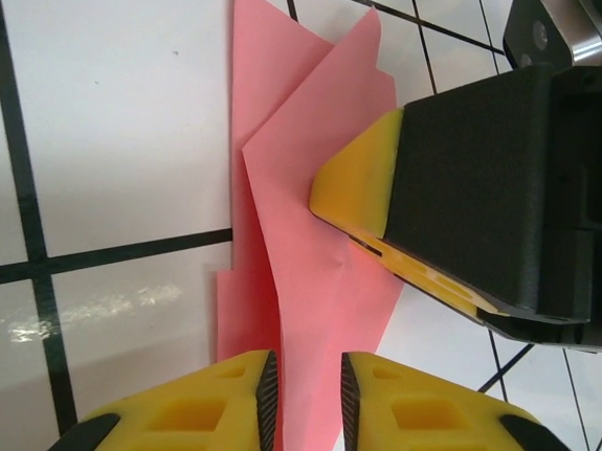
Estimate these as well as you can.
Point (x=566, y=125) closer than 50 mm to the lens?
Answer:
Nope
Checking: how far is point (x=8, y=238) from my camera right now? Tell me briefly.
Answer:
91 mm or so.
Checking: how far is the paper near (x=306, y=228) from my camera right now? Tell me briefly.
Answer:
About 147 mm.
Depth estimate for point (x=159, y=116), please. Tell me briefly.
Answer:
Around 118 mm.
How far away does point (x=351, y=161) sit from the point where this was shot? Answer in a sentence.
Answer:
The depth is 125 mm.
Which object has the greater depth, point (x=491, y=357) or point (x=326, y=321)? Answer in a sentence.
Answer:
I think point (x=491, y=357).
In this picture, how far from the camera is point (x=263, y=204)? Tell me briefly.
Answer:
About 137 mm from the camera.
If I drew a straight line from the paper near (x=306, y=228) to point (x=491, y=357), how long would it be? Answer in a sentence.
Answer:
The distance is about 142 mm.
